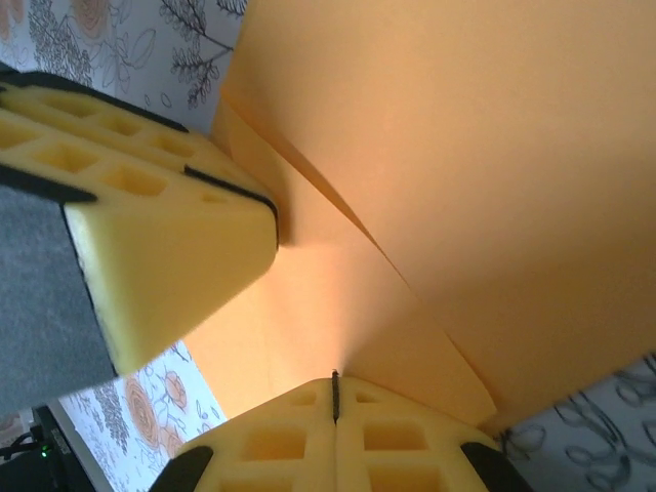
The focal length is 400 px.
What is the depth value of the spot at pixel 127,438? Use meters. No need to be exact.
0.24m
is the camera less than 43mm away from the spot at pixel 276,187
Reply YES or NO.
NO
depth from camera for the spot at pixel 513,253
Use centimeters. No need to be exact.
6cm
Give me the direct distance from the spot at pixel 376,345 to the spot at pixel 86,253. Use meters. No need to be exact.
0.06m
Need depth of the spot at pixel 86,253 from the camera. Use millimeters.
62mm
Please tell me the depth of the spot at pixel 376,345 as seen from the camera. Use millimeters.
83mm
